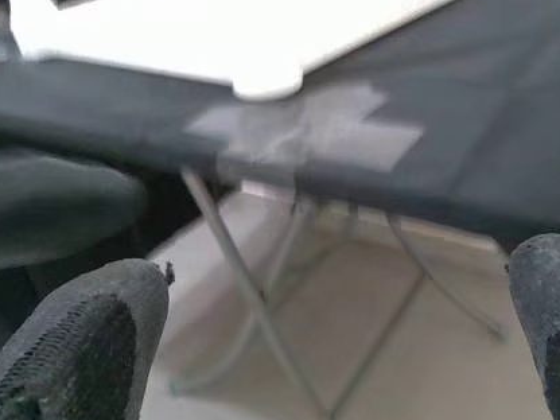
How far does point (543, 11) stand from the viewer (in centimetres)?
50.7

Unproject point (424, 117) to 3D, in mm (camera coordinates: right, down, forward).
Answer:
(88, -55, 324)

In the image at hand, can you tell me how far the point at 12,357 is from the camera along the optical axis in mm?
67

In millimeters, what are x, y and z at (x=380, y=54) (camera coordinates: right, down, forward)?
(82, -126, 437)

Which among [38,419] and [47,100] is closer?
[38,419]

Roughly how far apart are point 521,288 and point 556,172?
18.5 centimetres

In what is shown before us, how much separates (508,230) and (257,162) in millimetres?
137

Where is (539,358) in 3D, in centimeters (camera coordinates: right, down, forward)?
(4.2, 2.4, 8.6)

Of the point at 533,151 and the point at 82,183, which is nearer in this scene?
the point at 82,183

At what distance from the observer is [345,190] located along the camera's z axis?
10.75 inches

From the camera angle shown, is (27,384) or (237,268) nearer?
(27,384)

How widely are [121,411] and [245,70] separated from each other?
12.59 inches

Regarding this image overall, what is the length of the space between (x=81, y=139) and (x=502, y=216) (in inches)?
11.14

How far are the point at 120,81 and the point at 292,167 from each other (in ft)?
0.752

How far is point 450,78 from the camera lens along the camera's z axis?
37.4 centimetres

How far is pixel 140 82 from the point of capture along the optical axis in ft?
1.448

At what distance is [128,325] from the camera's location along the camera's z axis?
0.082 m

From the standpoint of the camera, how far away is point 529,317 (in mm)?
89

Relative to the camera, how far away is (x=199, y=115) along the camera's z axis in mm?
366

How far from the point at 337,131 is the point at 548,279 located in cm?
24.6

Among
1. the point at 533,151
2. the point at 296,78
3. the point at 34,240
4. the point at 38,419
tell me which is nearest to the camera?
the point at 38,419

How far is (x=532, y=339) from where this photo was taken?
0.293 feet

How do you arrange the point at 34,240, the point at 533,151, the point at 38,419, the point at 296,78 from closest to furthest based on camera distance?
the point at 38,419 → the point at 34,240 → the point at 533,151 → the point at 296,78
